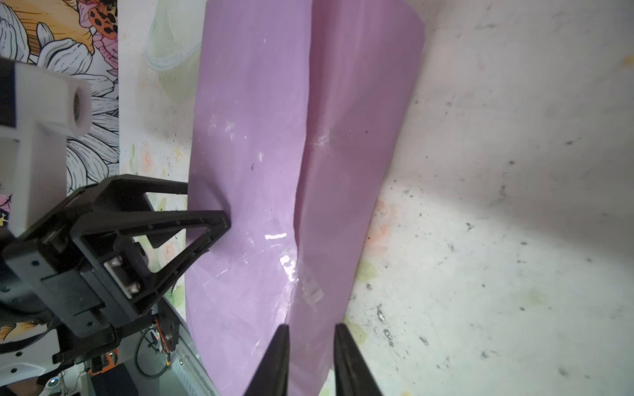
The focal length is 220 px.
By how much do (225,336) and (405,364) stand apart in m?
0.14

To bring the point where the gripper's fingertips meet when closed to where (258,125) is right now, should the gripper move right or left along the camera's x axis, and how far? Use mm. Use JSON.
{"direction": "left", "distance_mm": 30}

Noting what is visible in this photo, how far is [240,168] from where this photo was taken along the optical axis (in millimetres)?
148

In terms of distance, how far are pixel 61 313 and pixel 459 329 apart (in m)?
0.24

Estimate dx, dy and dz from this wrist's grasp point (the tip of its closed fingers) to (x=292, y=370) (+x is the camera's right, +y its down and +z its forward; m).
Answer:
(-0.012, 0.051, 0.055)

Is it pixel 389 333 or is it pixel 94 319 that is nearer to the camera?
pixel 94 319

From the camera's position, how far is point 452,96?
0.14 meters

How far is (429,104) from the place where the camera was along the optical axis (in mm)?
149

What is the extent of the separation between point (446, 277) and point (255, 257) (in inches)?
5.14

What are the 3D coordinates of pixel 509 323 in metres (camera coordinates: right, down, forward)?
(0.120, 0.064, 0.134)

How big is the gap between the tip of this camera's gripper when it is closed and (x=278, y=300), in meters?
0.05

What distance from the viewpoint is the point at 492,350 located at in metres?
0.14

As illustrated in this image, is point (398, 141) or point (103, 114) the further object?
point (103, 114)

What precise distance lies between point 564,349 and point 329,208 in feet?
0.48

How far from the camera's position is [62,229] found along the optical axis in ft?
0.44

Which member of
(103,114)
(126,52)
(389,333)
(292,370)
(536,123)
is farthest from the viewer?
(103,114)

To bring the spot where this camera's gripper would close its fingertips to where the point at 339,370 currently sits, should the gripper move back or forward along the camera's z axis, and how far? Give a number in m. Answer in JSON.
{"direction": "back", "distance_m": 0.024}

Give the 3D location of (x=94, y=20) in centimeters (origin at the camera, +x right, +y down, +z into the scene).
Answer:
(-48.8, -40.1, 50.3)

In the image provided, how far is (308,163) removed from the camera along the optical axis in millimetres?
110

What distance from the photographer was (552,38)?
0.12 meters

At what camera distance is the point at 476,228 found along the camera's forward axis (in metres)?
0.14

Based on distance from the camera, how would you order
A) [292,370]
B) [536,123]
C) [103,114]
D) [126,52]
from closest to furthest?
[536,123], [292,370], [126,52], [103,114]

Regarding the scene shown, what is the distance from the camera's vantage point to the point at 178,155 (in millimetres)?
366

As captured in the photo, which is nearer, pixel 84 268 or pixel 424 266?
pixel 84 268

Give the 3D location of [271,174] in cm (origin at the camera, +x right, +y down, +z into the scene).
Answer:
(-2.2, -1.8, 12.4)

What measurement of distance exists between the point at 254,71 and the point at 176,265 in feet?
0.42

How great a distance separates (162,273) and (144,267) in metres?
0.01
